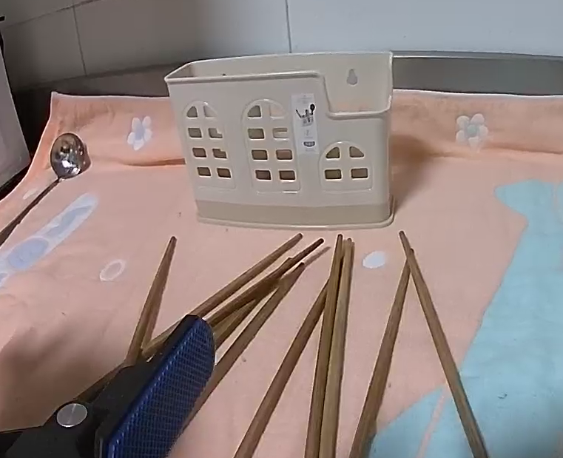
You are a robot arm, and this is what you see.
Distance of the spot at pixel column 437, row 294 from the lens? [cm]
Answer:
I'd say 31.4 cm.
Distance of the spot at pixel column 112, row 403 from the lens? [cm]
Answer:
I'd say 7.8 cm.
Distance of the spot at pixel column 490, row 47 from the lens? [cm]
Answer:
I'd say 43.3 cm.
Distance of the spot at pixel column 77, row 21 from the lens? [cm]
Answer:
I'd say 56.7 cm.
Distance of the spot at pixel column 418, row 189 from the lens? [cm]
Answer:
I'd say 43.4 cm.
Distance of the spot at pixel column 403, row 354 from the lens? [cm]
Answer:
I'd say 27.5 cm.
